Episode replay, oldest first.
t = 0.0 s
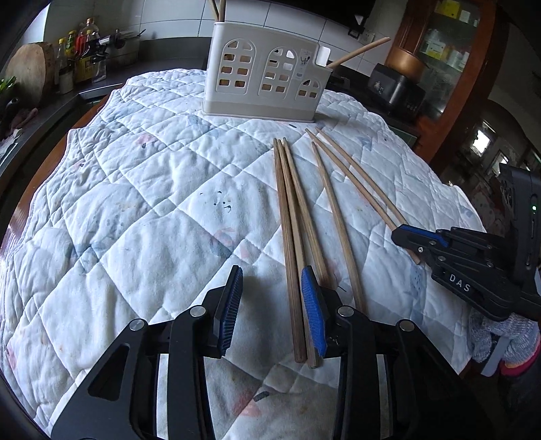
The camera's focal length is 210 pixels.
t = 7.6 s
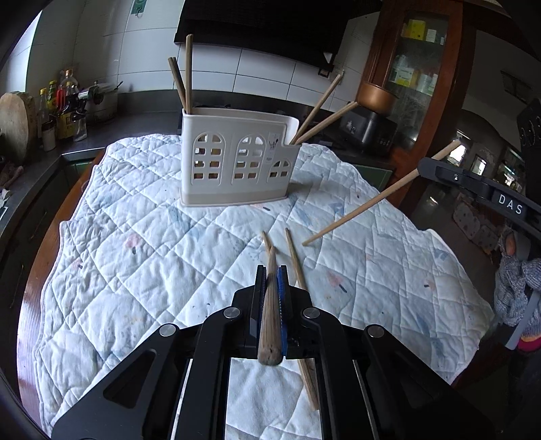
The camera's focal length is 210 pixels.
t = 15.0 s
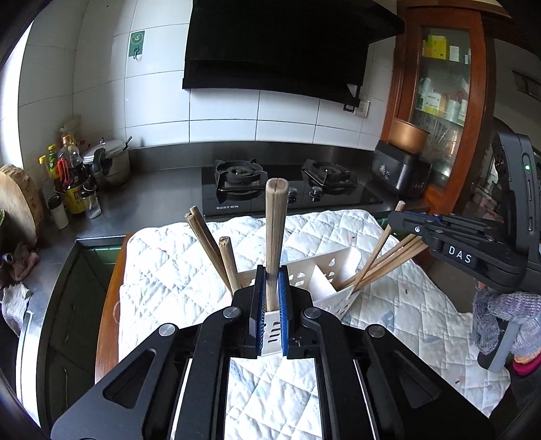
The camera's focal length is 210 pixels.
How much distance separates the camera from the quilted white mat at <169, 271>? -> around 38.8 centimeters
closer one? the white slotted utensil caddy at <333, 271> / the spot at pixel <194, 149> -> the white slotted utensil caddy at <333, 271>
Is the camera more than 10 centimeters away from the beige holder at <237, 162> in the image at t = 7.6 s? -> yes
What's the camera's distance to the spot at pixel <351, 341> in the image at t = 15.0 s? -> around 6.7 centimeters
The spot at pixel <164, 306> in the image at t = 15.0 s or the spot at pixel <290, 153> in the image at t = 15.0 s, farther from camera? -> the spot at pixel <290, 153> in the image at t = 15.0 s
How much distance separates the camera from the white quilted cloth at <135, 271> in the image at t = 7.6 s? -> around 19.8 centimeters
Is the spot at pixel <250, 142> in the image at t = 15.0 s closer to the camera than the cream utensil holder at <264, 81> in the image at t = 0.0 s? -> no
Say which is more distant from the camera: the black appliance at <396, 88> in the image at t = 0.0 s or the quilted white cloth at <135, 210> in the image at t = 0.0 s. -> the black appliance
